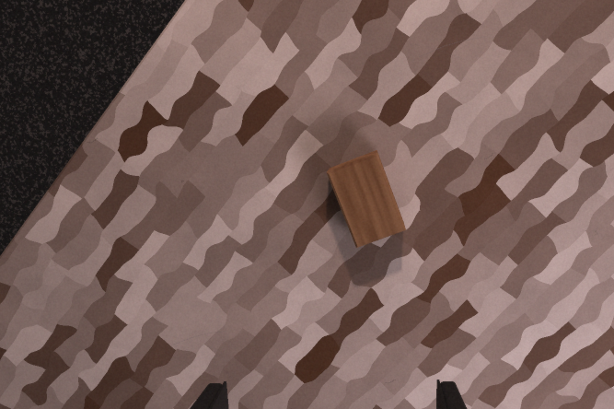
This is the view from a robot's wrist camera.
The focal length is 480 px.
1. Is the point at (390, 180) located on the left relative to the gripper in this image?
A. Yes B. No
B.
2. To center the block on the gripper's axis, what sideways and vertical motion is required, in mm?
7 millimeters to the right and 16 millimeters up.
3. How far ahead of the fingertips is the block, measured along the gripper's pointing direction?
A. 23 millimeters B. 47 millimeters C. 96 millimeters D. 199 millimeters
D.
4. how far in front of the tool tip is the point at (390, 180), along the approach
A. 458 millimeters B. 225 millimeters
B.
